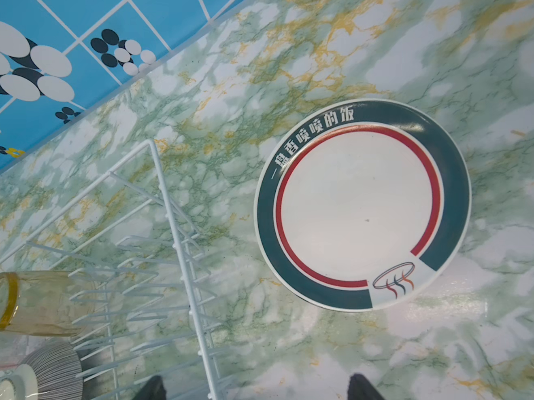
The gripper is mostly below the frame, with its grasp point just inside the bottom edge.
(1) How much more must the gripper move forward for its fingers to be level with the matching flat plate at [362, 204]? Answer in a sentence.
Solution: In the pointing direction, the distance still to close between the jaws and the matching flat plate at [362, 204] is 17.4 cm.
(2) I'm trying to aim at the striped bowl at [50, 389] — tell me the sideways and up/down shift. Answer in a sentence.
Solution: In the plane perpendicular to the gripper's axis, the tool must move to align with the striped bowl at [50, 389] by 24.5 cm left and 21.6 cm down.
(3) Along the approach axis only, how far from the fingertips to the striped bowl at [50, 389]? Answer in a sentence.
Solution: The fingertips would draw even with the striped bowl at [50, 389] after a forward move of 15.3 cm.
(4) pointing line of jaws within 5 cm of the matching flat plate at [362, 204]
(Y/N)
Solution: N
